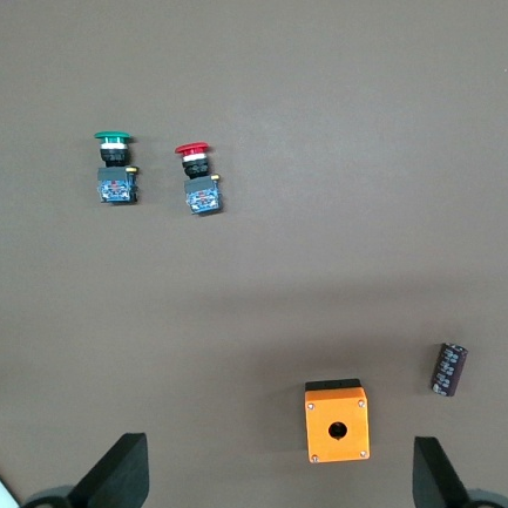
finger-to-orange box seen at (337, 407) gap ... 38.2 cm
